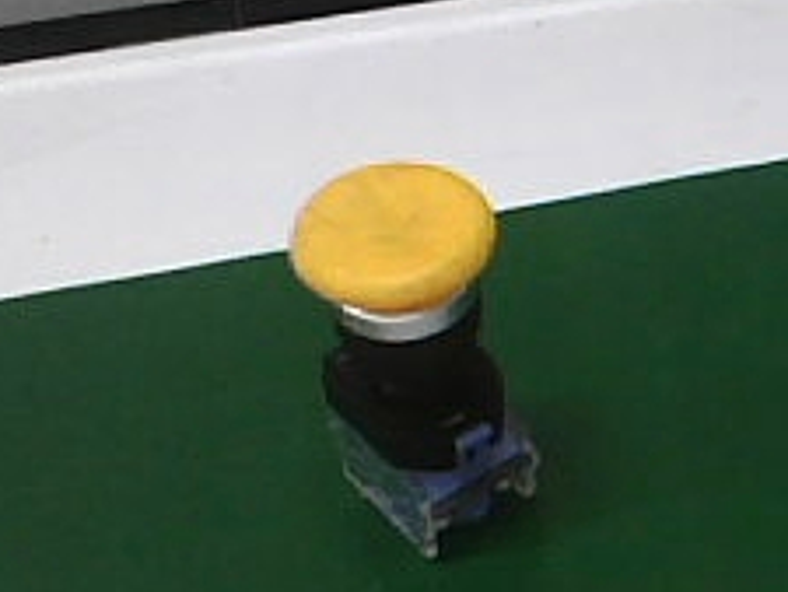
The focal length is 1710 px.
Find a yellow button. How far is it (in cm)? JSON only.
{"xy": [394, 239], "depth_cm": 30.6}
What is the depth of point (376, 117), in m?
0.566
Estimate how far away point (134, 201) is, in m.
0.543
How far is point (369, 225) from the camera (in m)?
0.309
